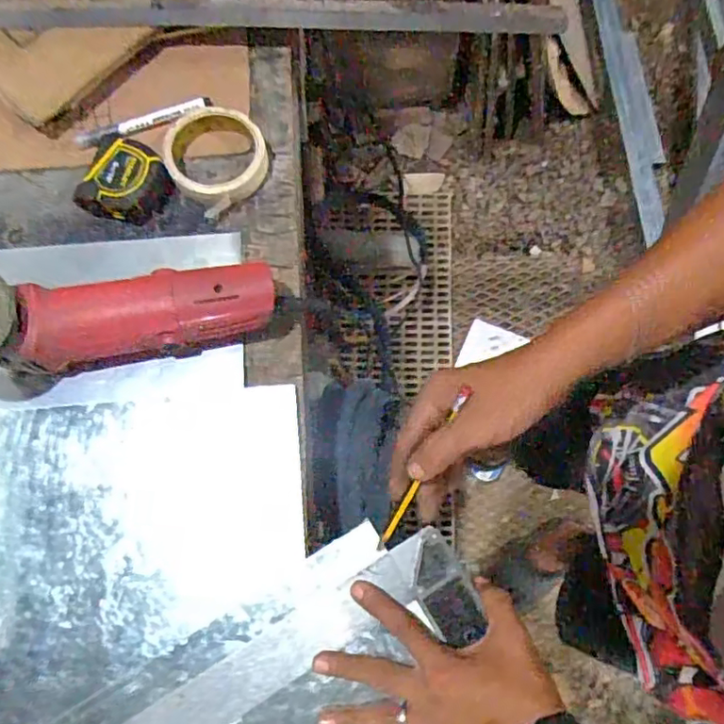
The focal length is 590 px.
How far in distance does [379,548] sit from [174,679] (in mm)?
190

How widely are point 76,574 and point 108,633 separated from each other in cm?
5.5

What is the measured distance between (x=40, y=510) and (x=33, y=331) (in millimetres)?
152

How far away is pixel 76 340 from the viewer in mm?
518

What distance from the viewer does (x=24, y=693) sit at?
456mm

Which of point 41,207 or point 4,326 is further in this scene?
point 41,207

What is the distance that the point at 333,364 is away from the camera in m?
0.544

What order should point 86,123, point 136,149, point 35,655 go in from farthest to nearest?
point 86,123 > point 136,149 > point 35,655

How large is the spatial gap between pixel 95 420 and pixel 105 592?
0.143 metres

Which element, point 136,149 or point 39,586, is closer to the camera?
point 39,586

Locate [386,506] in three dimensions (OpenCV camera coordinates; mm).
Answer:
(21, 122, 497)

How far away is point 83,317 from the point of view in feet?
1.692

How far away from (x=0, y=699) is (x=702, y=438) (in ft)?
1.875

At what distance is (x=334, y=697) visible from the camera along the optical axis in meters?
0.454

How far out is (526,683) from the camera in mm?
413

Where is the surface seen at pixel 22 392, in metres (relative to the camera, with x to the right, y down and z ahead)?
(-0.293, 0.026, 0.509)

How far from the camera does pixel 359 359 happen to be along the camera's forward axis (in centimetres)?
54.8

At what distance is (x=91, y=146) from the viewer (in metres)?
0.590

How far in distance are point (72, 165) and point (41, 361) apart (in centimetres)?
21.9

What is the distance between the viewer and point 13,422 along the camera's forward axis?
506mm

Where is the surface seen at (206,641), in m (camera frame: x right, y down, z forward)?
(-0.124, 0.224, 0.472)

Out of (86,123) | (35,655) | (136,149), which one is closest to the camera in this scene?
(35,655)
